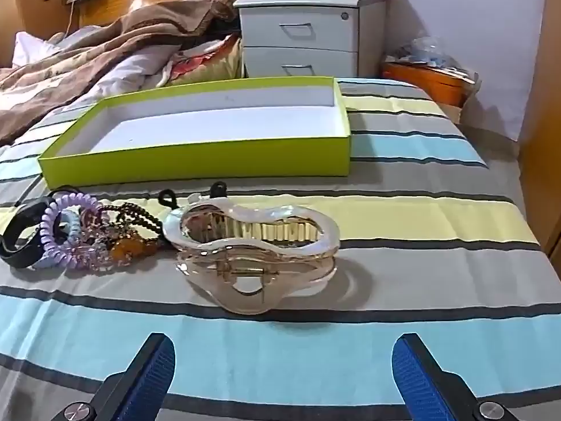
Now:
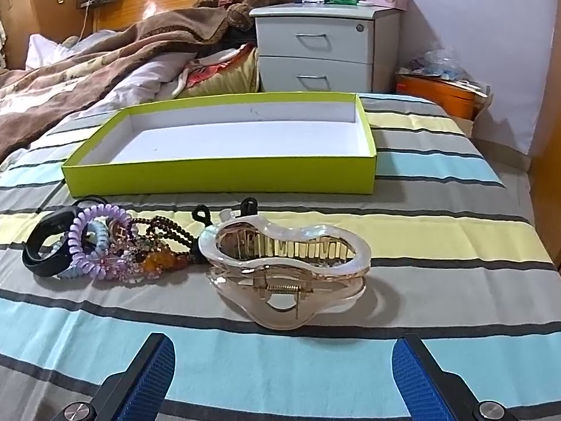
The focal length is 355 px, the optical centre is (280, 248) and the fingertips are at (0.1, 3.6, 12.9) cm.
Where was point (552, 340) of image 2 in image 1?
[537, 323]
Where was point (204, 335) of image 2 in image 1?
[170, 321]
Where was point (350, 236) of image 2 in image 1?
[318, 216]
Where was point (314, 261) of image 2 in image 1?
[282, 244]
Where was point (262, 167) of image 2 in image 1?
[236, 151]
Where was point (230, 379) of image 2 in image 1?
[194, 366]
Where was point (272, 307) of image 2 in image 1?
[237, 291]
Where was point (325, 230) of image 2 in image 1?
[291, 211]
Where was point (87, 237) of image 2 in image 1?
[61, 227]
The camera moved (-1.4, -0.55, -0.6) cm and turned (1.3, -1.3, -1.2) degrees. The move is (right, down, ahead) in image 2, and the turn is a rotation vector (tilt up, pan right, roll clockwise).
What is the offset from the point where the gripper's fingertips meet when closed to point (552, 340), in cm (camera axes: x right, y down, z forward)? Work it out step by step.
Match in image 1: (537, 323)
Lens distortion: too large to triangulate
Depth by eye ~ 15.8 cm
Right of the camera ~ 16.0 cm
Down from the camera ~ 5.4 cm
From the fingertips = (right, down, depth) - fingertips = (16.0, 5.4, 15.8) - (0.1, 3.6, 12.9) = (15.9, 1.8, 2.9) cm
Would closing now pinch that exact spot? no
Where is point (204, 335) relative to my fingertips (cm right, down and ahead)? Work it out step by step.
Match in image 1: (170, 321)
Lens distortion: too large to triangulate
Depth by eye ~ 18.3 cm
Right of the camera ~ -4.1 cm
Down from the camera ~ 4.7 cm
From the fingertips = (right, down, depth) - fingertips = (-4.1, 4.7, 18.3) - (0.1, 3.6, 12.9) = (-4.2, 1.1, 5.4) cm
Would closing now pinch that exact spot? no
